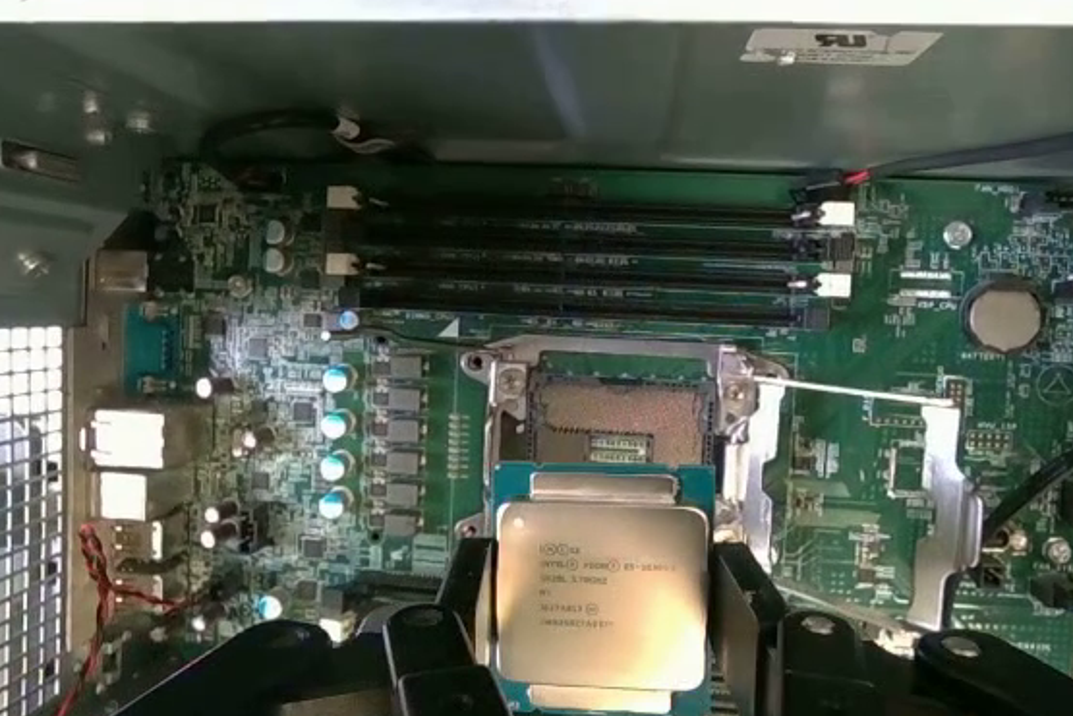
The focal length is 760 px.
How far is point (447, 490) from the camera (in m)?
0.253
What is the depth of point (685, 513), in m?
0.140
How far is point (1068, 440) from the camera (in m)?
0.231
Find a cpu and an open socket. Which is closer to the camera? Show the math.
Cpu: at (602, 585), depth ~ 14.0 cm
Open socket: at (604, 422), depth ~ 24.0 cm
Compare the depths: 14.0 < 24.0
Closer: cpu
